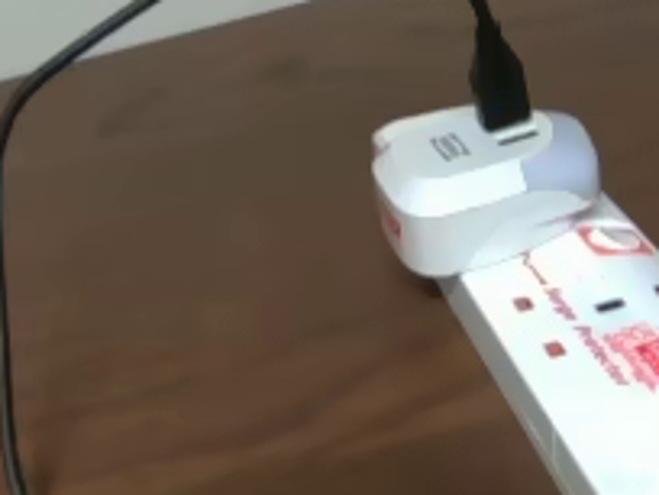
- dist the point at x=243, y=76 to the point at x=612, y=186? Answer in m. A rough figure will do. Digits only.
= 0.20
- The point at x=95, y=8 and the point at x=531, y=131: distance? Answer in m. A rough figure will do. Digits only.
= 0.33
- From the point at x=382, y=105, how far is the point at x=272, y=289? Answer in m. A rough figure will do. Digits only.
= 0.13
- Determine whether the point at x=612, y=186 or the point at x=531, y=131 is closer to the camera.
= point at x=531, y=131
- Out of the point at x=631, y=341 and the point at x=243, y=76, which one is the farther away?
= point at x=243, y=76
